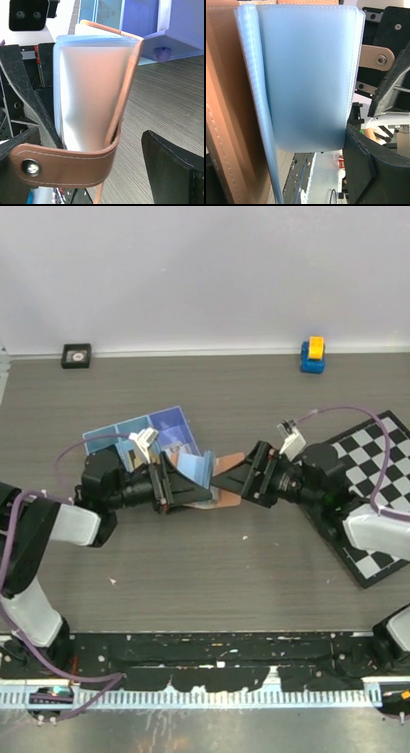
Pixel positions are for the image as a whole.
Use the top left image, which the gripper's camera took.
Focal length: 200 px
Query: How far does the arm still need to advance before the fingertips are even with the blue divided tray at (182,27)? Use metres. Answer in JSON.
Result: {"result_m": 0.099}
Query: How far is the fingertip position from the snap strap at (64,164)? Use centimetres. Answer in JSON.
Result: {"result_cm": 5.2}
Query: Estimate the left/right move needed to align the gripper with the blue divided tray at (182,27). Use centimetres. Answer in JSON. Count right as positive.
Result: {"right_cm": 8.7}
